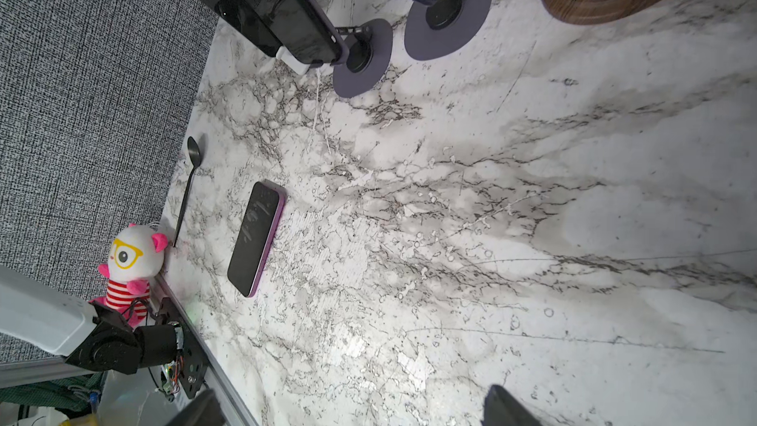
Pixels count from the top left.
Input: Gripper yanks the purple phone sideways, camera view: which way does it go, right or left?
Output: Right.
Input: If I crop the image to keep only what lies left of the gripper, will the purple phone still be in the crop?
Output: Yes.
